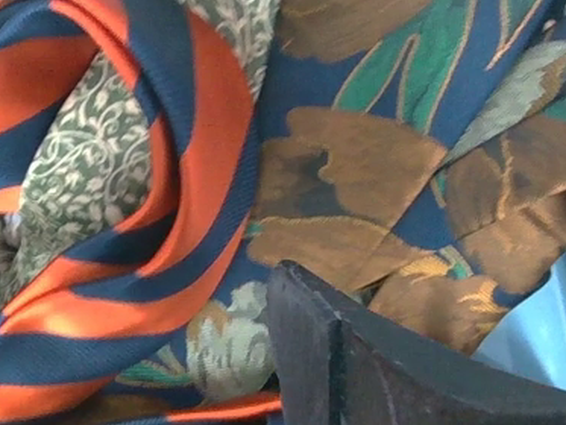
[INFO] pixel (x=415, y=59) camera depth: 158 millimeters
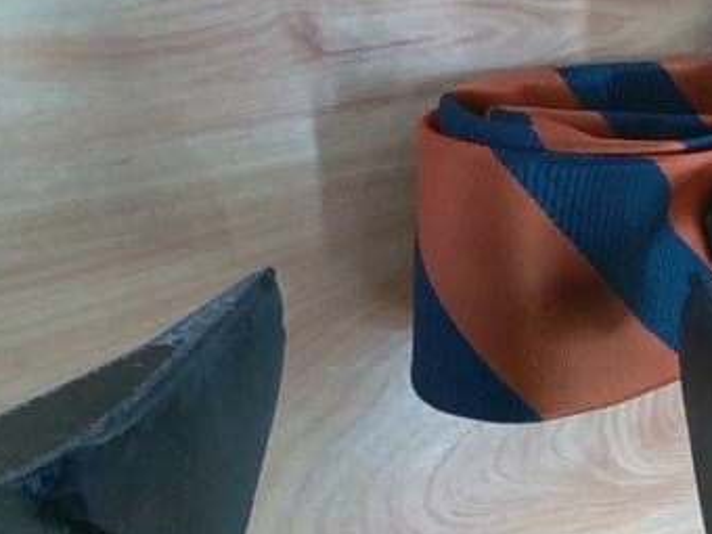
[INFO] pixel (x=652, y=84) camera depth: 175 millimeters
